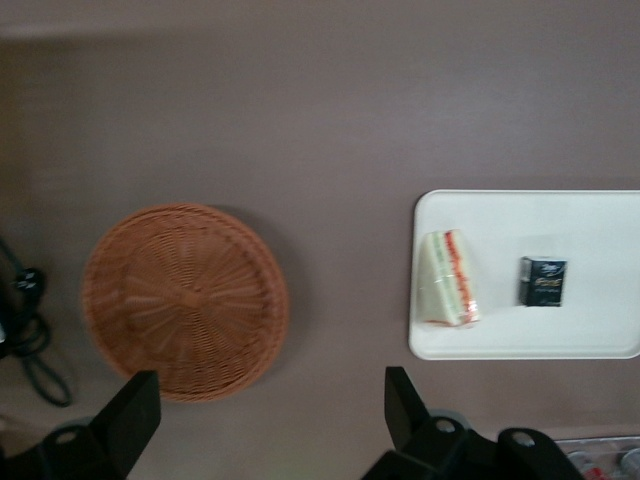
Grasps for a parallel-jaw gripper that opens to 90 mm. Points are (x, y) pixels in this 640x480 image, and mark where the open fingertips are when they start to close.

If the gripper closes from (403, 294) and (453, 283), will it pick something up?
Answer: No

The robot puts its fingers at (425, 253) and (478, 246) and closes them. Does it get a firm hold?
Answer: No

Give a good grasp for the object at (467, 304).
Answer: [[428, 295], [473, 289]]

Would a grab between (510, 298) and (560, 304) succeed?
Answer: Yes

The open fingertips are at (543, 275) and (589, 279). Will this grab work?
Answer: No

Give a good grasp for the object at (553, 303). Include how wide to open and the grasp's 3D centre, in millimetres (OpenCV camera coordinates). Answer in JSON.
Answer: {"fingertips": [[511, 275], [567, 281]], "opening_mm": 89, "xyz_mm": [329, 50, 585]}

